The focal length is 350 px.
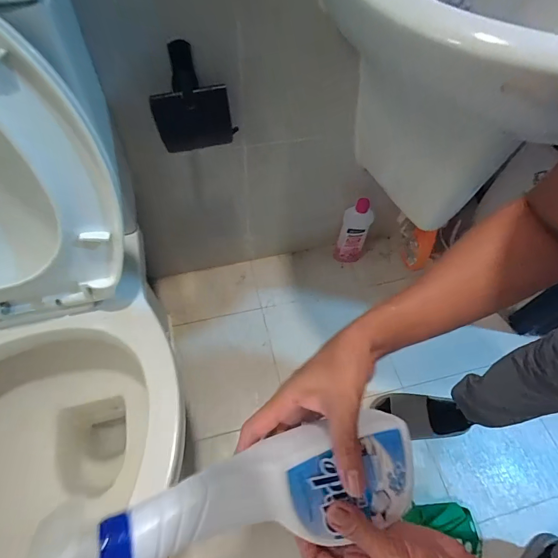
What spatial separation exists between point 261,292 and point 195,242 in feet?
0.748

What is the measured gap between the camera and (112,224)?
45.8 centimetres

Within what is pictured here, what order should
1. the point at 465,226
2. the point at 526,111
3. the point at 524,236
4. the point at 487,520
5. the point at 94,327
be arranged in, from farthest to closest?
the point at 465,226 > the point at 487,520 > the point at 94,327 > the point at 526,111 > the point at 524,236

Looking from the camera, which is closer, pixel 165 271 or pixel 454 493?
pixel 454 493

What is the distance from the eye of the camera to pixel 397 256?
1.079 m

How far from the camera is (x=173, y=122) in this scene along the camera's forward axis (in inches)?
23.39

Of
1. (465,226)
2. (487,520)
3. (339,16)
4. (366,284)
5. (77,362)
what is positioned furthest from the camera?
(366,284)

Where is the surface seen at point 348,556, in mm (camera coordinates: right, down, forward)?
(54, 216, 276)

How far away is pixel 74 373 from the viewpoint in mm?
648

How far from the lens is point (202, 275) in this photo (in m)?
1.028

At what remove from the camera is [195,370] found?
2.869 feet

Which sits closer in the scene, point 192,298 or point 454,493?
point 454,493

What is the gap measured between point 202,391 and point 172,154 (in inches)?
20.94

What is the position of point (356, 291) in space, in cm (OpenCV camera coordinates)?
(22.7, 3.7, 103.9)

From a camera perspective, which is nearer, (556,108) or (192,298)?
(556,108)

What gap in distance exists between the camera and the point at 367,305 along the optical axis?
1.019 m

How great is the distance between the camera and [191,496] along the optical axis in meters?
0.234

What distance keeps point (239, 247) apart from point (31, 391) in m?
0.593

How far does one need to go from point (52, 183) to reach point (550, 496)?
110.0cm

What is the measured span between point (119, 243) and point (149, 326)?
15.2 centimetres

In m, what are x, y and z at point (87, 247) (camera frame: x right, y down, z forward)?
(-0.249, -0.041, 0.461)

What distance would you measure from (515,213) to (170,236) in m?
0.794

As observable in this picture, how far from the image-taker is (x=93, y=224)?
0.454 metres
